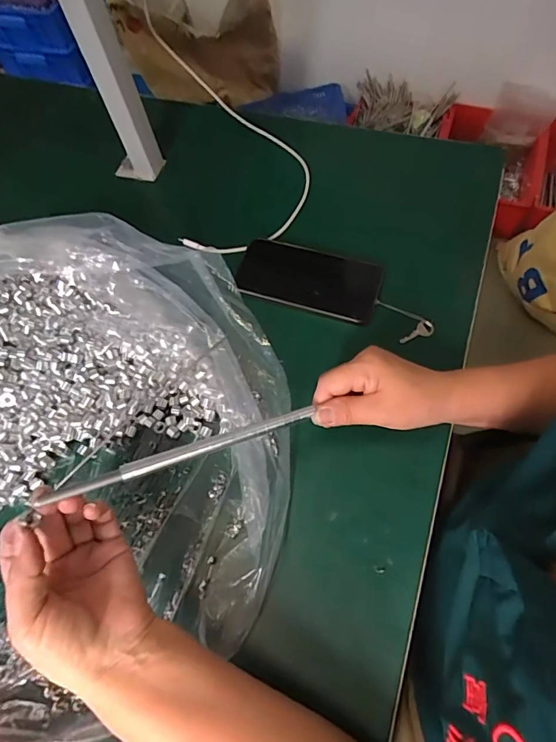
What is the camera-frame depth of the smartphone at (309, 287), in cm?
50.5
